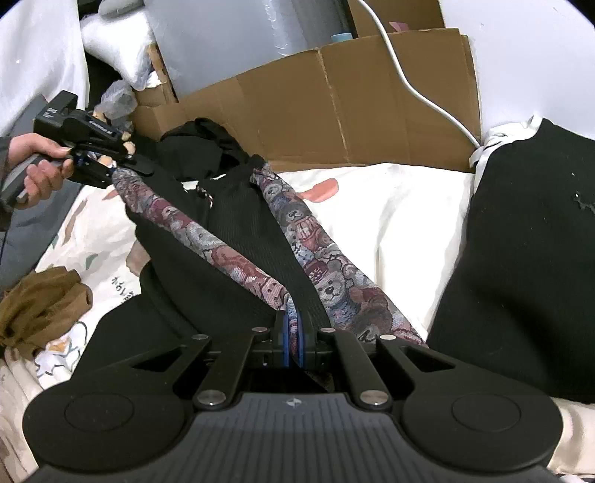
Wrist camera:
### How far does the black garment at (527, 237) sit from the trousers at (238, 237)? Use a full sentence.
The estimated distance from the black garment at (527, 237) to the trousers at (238, 237) is 296 mm.

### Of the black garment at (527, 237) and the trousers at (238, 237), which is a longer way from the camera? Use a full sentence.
Comparing the trousers at (238, 237) and the black garment at (527, 237), the more distant object is the trousers.

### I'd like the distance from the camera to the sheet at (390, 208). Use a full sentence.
The distance between the lens and the sheet at (390, 208) is 305 mm.

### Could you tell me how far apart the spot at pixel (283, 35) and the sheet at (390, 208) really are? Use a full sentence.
The distance separating the spot at pixel (283, 35) and the sheet at (390, 208) is roughly 455 mm.

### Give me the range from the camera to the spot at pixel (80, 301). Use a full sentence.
In this image, the depth of the spot at pixel (80, 301) is roughly 350 mm.

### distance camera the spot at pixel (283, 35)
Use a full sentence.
Looking through the camera, the spot at pixel (283, 35) is about 456 mm away.

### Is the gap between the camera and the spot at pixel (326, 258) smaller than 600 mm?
Yes

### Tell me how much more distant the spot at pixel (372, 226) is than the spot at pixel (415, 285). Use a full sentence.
The difference in camera distance, the spot at pixel (372, 226) minus the spot at pixel (415, 285), is 74 mm.

